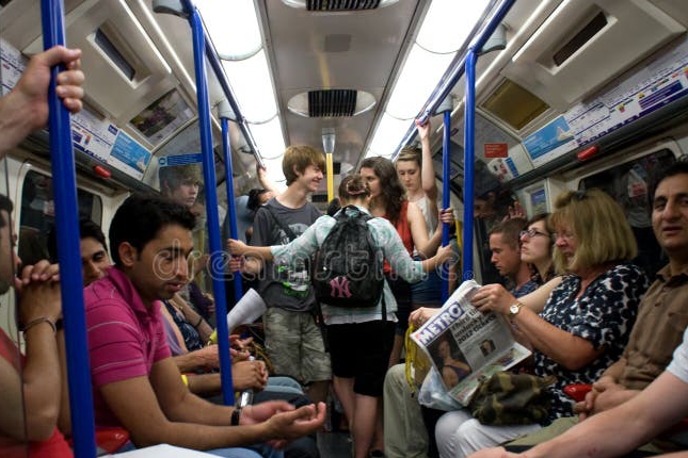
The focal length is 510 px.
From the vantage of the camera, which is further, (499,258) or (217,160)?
(217,160)

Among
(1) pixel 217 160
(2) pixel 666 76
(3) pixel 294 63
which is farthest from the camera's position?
(1) pixel 217 160

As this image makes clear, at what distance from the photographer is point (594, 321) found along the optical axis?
6.48 ft

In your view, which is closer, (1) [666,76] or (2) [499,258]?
(1) [666,76]

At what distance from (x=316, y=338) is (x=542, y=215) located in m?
1.64

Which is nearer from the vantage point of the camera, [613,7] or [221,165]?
[613,7]

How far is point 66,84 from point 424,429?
98.0 inches

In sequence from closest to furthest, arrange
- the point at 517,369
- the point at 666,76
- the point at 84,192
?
the point at 517,369
the point at 666,76
the point at 84,192

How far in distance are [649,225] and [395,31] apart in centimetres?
219

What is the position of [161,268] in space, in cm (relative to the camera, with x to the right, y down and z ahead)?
(-67, 15, 182)

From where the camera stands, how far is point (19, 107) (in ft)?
3.34

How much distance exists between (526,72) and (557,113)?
1.35 ft

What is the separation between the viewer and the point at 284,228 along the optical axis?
3.57m

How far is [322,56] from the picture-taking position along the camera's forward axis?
4296 mm

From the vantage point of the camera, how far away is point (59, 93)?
1.09m

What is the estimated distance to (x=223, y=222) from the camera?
6.47m

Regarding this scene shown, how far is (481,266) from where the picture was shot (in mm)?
5698

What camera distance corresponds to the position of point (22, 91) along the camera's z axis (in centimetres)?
103

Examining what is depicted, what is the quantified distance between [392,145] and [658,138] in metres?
3.55

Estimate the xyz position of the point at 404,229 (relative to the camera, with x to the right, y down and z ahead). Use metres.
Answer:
(0.45, 0.01, 3.83)

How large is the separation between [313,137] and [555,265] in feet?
13.4

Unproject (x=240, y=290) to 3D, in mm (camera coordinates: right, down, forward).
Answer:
(-833, 493, 4030)

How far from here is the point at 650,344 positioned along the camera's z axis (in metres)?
1.69
